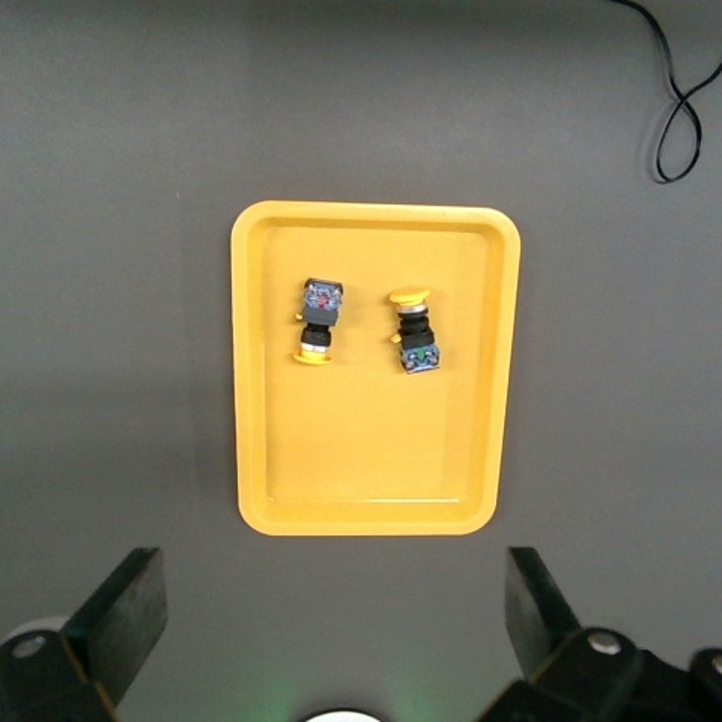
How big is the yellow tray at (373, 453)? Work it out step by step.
Actual size: about 33.2 cm
Edges: (375, 205), (375, 534)
Size in the image = 534 - 205 = 329 px
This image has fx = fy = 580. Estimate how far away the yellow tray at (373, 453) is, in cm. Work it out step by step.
Distance = focal length * actual size / size in the image = 580 * 33.2 / 329 = 58.5 cm
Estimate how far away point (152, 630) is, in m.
0.14
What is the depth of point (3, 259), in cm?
54.4
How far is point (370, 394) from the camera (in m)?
0.59
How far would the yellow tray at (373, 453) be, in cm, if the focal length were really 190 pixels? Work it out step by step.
Distance = focal length * actual size / size in the image = 190 * 33.2 / 329 = 19.2 cm
